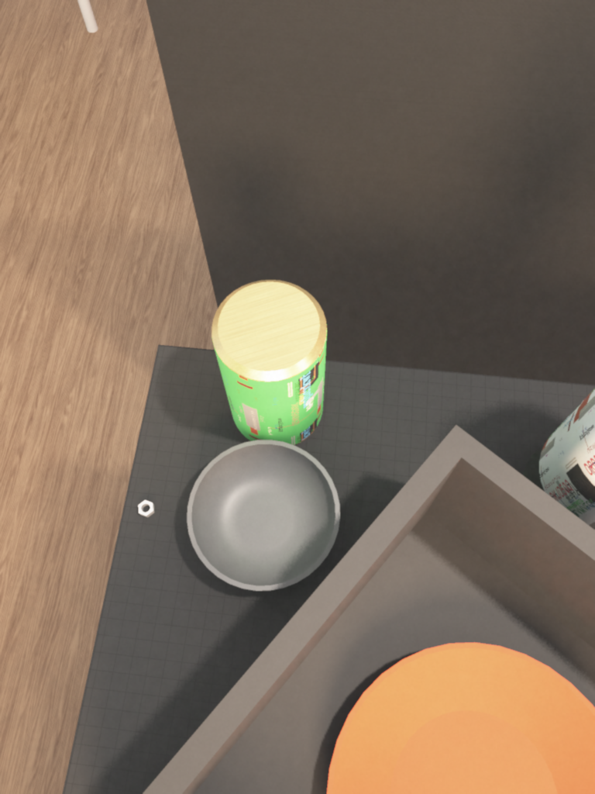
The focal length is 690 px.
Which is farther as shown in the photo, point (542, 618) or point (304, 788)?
point (542, 618)

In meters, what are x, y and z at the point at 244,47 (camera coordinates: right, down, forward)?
(-0.037, -0.242, 0.479)

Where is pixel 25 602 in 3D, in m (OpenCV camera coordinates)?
(-0.489, 0.369, 1.238)

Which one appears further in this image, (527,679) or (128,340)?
(128,340)

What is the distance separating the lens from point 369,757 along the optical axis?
398 mm

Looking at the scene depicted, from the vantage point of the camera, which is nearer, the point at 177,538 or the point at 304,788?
the point at 304,788

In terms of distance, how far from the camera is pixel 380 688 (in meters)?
0.40

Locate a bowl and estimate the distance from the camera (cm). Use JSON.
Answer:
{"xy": [263, 515], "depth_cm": 46.8}

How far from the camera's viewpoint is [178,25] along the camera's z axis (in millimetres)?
469

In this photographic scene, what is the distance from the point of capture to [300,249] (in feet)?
2.26

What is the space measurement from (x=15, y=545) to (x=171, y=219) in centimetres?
77.3

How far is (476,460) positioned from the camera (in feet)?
1.18

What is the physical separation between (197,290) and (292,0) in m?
1.07

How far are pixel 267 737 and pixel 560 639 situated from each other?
191 millimetres

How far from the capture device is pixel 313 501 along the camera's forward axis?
1.531ft

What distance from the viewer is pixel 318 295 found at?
2.510 ft

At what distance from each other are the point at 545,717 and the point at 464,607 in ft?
0.25

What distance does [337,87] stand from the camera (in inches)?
19.74
